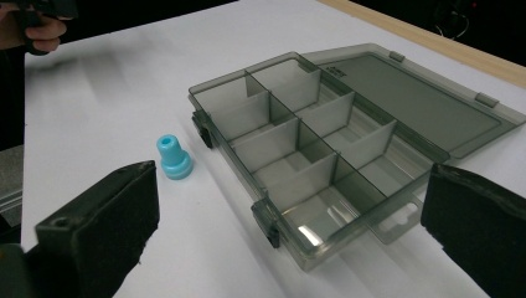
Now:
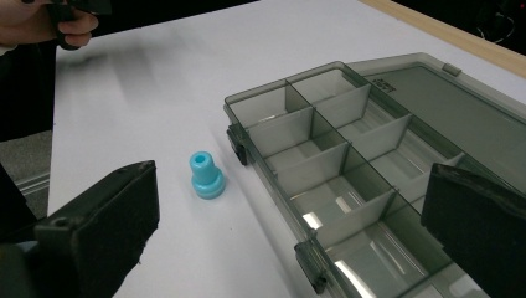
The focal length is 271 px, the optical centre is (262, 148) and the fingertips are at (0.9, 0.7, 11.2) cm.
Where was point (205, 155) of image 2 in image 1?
[171, 138]
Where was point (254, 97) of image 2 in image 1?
[217, 87]
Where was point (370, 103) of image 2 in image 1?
[322, 87]
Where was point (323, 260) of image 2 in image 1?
[274, 213]
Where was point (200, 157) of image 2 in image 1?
[166, 139]
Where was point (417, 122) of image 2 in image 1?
[361, 99]
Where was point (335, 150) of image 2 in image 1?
[287, 125]
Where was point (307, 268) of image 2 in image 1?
[262, 223]
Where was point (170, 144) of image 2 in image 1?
[141, 135]
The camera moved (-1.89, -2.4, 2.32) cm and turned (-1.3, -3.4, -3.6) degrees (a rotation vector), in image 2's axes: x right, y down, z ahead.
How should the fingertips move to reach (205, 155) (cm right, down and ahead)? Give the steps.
In image 1: (171, 138)
Lens distortion: small
With the camera's turn undone = (171, 138) rotated by (1.3, 3.4, 3.6) degrees = (189, 127)
Shift in y = 127 − 155 = -28 px
Pixels from centre = 127 − 148 = -21 px
Depth = (focal length × move down − pixels from centre × move ahead) / shift = (271 × (-2.4) − (-21) × 2.32) / (-28) = (-650.4 − (-48.72)) / (-28) = -601.68 / (-28) = 21.5 cm
Right of the camera = (x − centre x) × depth / focal length = (205 − 262) × 21.5 / 271 = -4.5 cm
Down from the camera = (y − centre y) × depth / focal length = (155 − 148) × 21.5 / 271 = 0.6 cm
From the fingertips = (right, down, depth) − fingertips = (-4.5, 0.6, 21.5) − (0.9, 0.7, 11.2) = (-5.4, -0.1, 10.3) cm
Between the fingers? no
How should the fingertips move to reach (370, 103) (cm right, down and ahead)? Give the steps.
In image 1: (322, 87)
Lens distortion: small
With the camera's turn undone = (322, 87) rotated by (1.3, 3.4, 3.6) degrees = (343, 84)
Shift in x = 343 − 370 = -27 px
Pixels from centre = 343 − 262 = 81 px
Depth = (focal length × move right − pixels from centre × move ahead) / shift = (271 × (-1.89) − 81 × 2.32) / (-27) = (-512.19 − 187.92) / (-27) = -700.11 / (-27) = 25.9 cm
Right of the camera = (x − centre x) × depth / focal length = (370 − 262) × 25.9 / 271 = 10.3 cm
Down from the camera = (y − centre y) × depth / focal length = (103 − 148) × 25.9 / 271 = -4.3 cm
From the fingertips = (right, down, depth) − fingertips = (10.3, -4.3, 25.9) − (0.9, 0.7, 11.2) = (9.4, -5.0, 14.7) cm
Between the fingers? no
